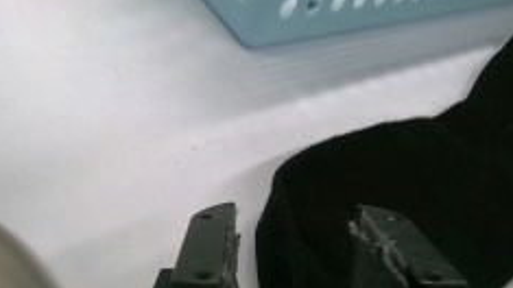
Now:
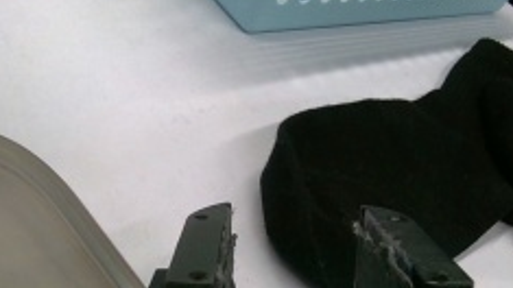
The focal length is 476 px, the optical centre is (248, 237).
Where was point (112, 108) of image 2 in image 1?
[95, 153]
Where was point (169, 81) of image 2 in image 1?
[159, 116]
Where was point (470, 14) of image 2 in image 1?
[503, 3]
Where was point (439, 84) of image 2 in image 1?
[465, 93]
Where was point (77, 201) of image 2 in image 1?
[51, 273]
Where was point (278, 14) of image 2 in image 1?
[283, 25]
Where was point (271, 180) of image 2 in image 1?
[265, 238]
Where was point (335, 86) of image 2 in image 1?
[346, 105]
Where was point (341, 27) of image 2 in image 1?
[356, 32]
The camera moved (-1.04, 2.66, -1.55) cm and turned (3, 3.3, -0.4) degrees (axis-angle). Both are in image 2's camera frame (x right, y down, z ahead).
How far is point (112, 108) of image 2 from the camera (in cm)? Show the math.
In image 1: (95, 153)
Lens distortion: small
Corrected for the turn = (95, 153) rotated by (-3, -3.3, 0.4) degrees = (66, 176)
Disparity in y = 176 - 108 = 68 px
Pixels from centre = 176 - 237 = -61 px
Depth = (focal length · move down - pixels from centre · move ahead) / disparity = (476 · 2.66 - (-61) · (-1.55)) / 68 = (1266.16 - 94.55) / 68 = 1171.61 / 68 = 17.2 cm
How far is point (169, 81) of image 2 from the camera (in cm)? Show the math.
In image 1: (159, 116)
Lens distortion: small
Corrected for the turn = (159, 116) rotated by (-3, -3.3, 0.4) degrees = (132, 140)
Disparity in y = 140 - 81 = 59 px
Pixels from centre = 140 - 237 = -97 px
Depth = (focal length · move down - pixels from centre · move ahead) / disparity = (476 · 2.66 - (-97) · (-1.55)) / 59 = (1266.16 - 150.35) / 59 = 1115.81 / 59 = 18.9 cm
